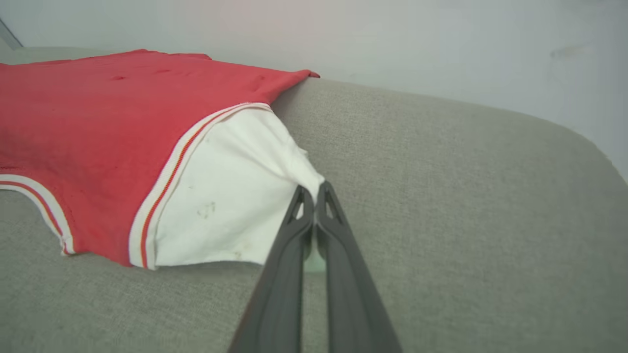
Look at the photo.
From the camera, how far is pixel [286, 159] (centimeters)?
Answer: 12.7 cm
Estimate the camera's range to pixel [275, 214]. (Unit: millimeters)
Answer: 129 mm
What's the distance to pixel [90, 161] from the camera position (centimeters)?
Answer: 18.4 cm
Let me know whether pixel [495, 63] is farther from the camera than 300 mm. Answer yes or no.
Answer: Yes
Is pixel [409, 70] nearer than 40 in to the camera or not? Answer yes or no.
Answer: Yes
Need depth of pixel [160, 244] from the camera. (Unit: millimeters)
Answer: 146 mm
